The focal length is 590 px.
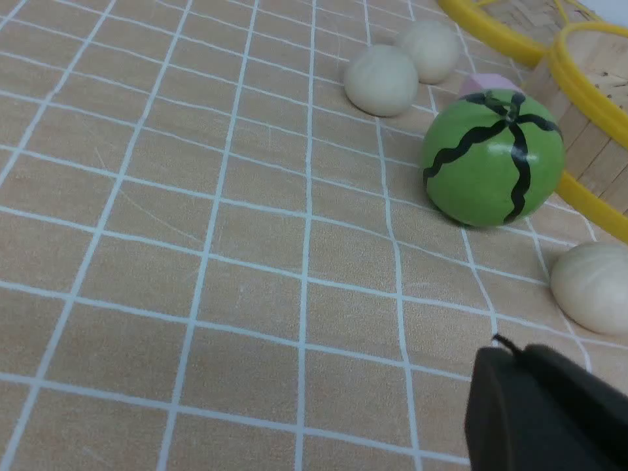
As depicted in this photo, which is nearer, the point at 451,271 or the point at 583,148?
the point at 451,271

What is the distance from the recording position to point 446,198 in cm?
32.9

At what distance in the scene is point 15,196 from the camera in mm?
258

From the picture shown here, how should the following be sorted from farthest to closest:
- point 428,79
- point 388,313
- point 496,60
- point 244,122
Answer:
point 496,60, point 428,79, point 244,122, point 388,313

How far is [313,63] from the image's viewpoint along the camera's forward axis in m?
0.434

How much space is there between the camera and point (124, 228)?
266 mm

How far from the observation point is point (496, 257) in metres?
0.341

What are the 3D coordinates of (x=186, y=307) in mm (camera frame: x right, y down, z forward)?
(-54, 31, 247)

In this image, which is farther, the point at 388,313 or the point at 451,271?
the point at 451,271

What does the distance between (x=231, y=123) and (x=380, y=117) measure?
0.114m

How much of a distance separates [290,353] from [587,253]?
17.4 cm

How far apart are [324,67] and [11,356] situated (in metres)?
0.304

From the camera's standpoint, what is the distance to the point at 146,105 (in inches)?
13.16

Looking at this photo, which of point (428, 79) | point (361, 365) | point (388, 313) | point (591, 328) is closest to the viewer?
point (361, 365)

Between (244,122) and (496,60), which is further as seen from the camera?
(496,60)

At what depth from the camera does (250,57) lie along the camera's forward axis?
41.1cm

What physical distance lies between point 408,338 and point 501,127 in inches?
4.62

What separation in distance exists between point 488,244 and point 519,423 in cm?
26.6

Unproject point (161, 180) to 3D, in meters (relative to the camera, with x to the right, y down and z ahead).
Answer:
(-0.077, -0.028, 0.295)

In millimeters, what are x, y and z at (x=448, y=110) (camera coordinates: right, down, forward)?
(73, -68, 328)

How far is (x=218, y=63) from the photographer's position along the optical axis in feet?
1.287

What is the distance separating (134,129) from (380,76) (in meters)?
0.167

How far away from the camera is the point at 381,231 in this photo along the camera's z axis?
0.322 m
